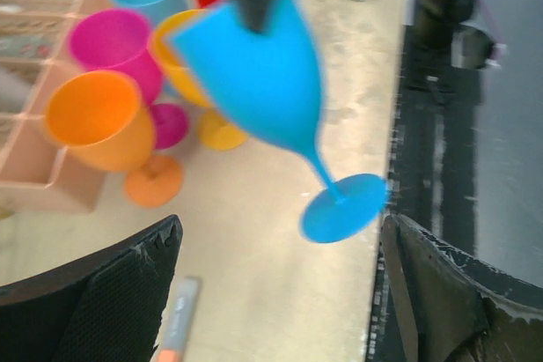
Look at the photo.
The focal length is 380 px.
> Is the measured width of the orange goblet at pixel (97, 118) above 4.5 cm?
yes
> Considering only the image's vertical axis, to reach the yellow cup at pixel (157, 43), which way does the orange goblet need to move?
up
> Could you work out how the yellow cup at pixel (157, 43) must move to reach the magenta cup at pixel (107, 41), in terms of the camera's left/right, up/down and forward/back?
6.8 cm to the left; 1.2 cm up; 3.3 cm forward
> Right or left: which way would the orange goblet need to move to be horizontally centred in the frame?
right
